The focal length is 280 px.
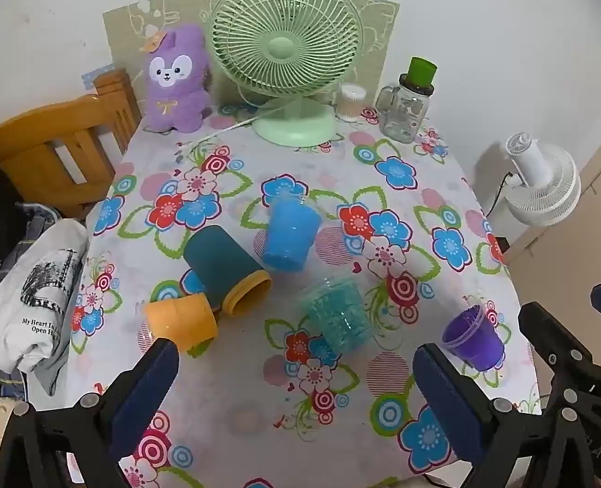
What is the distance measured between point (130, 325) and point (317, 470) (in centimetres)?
29.3

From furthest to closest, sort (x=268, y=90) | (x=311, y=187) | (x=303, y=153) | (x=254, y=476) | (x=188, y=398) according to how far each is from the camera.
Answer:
1. (x=303, y=153)
2. (x=311, y=187)
3. (x=268, y=90)
4. (x=188, y=398)
5. (x=254, y=476)

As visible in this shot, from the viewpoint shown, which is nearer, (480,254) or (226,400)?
(226,400)

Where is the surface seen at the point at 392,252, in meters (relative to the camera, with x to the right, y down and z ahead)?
(0.137, 0.012, 0.403)

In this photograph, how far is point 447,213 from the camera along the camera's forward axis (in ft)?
1.51

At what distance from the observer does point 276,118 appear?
1.708 ft

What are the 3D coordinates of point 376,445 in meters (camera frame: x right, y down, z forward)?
(0.091, 0.235, 0.260)

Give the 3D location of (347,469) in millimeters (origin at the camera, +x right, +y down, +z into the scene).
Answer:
(56, 256, 243)

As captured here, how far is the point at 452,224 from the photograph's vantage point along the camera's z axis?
44.7 cm

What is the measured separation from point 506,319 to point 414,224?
8.94 inches

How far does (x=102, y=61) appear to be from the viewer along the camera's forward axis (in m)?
0.41

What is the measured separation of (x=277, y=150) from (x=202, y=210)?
0.18 meters

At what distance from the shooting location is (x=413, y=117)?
49.9 cm

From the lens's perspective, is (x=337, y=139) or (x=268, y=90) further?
(x=337, y=139)

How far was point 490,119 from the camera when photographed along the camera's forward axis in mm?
646

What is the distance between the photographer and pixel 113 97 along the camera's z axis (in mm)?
448

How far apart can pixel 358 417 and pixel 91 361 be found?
34.9 centimetres

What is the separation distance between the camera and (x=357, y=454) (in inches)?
9.99

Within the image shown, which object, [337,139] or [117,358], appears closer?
[117,358]

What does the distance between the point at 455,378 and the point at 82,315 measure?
43.0 cm

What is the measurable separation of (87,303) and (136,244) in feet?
0.39

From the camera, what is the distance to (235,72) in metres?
0.36

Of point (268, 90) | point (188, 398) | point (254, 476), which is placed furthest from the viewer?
point (268, 90)
